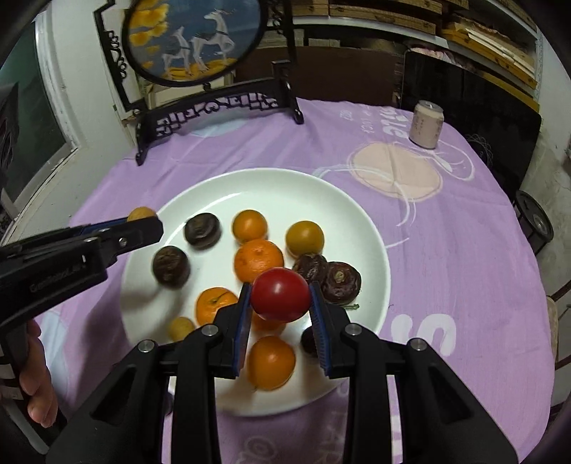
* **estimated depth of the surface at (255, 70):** 90.1 centimeters
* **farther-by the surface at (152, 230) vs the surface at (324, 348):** 5.1 centimeters
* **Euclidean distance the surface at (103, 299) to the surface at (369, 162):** 42.5 centimeters
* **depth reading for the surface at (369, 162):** 31.8 centimeters
